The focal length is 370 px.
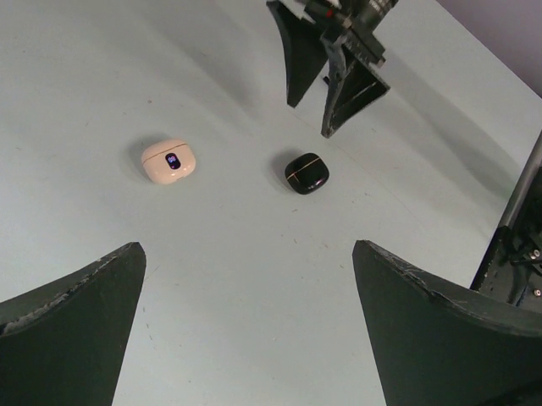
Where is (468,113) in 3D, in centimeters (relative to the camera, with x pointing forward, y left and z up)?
(61.9, -32.7, 14.8)

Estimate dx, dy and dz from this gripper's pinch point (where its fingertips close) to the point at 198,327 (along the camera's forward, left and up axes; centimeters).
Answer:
(20.5, 6.2, -10.3)

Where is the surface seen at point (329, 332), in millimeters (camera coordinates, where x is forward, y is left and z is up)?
(400, -63, -142)

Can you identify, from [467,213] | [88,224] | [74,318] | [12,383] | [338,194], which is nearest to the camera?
[12,383]

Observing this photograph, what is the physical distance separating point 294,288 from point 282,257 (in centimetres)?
3.6

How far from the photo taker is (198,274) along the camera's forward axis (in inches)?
14.62

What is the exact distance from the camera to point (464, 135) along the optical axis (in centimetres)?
59.5

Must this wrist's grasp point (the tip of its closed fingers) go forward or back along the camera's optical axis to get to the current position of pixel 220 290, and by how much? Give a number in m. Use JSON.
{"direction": "forward", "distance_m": 0.225}

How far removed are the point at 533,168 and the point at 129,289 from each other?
699 millimetres

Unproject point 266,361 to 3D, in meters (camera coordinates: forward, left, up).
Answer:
(0.366, 0.005, -0.160)

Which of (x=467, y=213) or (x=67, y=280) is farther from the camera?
(x=467, y=213)

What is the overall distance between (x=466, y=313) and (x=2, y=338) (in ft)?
0.30

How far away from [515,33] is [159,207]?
74.4 cm

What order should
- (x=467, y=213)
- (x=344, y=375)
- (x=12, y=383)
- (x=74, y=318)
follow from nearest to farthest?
(x=12, y=383) < (x=74, y=318) < (x=344, y=375) < (x=467, y=213)

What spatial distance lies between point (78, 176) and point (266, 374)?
27.6 centimetres

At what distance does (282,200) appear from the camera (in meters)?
0.44

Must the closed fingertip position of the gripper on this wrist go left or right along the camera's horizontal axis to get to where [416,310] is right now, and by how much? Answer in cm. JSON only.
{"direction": "right", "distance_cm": 4.6}

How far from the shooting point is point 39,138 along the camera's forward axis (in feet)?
1.18

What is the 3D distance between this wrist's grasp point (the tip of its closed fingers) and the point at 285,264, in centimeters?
26.7

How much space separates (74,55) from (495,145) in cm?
63.4

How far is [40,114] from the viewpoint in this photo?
1.208ft

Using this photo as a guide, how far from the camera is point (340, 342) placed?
401mm

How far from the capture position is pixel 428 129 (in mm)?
570

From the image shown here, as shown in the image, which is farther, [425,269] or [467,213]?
[467,213]

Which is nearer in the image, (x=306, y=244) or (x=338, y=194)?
(x=306, y=244)

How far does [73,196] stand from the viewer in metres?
0.35

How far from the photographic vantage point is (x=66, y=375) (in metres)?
0.09
